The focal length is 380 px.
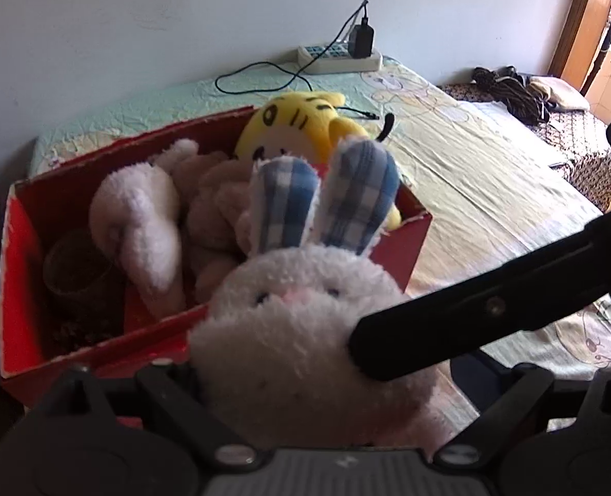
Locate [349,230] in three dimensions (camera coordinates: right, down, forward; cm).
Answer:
(1.6, -0.7, 14.0)

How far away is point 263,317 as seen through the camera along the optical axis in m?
0.107

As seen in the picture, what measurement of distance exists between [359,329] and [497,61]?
130.8cm

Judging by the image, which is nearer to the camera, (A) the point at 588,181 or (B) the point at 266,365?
(B) the point at 266,365

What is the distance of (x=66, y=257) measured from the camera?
323 mm

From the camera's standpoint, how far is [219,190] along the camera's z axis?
0.276m

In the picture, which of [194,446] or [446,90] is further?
[446,90]

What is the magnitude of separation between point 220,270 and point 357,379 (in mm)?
180

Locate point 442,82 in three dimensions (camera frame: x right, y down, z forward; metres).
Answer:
(0.402, -0.503, 1.023)

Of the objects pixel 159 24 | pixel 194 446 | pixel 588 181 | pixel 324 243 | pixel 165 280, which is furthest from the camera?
pixel 588 181

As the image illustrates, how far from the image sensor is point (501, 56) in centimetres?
104.4

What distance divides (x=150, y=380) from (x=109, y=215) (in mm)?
192

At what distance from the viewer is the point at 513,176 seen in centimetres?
51.4

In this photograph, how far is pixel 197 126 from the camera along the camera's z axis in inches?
12.60

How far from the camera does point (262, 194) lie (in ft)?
0.488

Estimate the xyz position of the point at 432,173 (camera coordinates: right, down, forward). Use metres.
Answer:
(0.175, -0.104, 0.503)

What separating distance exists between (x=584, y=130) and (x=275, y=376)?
4.330ft

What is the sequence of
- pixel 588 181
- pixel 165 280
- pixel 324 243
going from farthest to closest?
pixel 588 181, pixel 165 280, pixel 324 243

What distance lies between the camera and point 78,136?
54.8cm

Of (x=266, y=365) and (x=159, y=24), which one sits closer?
(x=266, y=365)

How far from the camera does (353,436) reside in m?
0.103

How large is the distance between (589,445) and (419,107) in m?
0.677

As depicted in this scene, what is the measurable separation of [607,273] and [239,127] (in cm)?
32.7
